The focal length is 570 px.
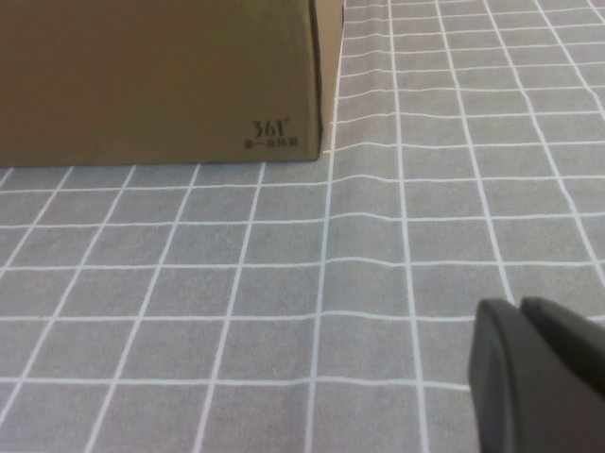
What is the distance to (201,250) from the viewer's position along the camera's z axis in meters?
0.34

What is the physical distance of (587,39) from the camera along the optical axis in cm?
50.8

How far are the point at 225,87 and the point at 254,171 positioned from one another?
0.205 feet

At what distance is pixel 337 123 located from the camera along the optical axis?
17.26 inches

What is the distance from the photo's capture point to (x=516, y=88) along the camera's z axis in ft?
1.48

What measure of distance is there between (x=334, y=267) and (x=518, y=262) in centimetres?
9.9

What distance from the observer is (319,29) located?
0.36 m

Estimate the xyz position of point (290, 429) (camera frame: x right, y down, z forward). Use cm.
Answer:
(-0.2, 8.5, 24.6)

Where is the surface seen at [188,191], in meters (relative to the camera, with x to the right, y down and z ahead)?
(-0.073, -0.029, 0.389)

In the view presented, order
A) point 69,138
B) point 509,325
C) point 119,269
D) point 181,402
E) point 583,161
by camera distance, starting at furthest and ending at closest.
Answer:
point 69,138 → point 583,161 → point 119,269 → point 181,402 → point 509,325

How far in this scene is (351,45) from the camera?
54.3 cm

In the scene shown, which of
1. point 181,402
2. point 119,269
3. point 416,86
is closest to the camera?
point 181,402

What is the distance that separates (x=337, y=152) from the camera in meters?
0.41

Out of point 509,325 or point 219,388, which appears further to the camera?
point 219,388

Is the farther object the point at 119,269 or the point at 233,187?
the point at 233,187

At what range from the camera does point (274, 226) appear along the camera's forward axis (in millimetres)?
352

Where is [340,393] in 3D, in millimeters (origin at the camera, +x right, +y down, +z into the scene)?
(21, 72, 257)

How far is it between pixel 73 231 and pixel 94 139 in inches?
3.04

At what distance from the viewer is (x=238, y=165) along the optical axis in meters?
0.41

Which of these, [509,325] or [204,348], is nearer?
[509,325]

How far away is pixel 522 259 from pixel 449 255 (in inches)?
1.49

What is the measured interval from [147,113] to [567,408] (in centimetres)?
36.5

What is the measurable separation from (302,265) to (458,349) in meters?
0.10
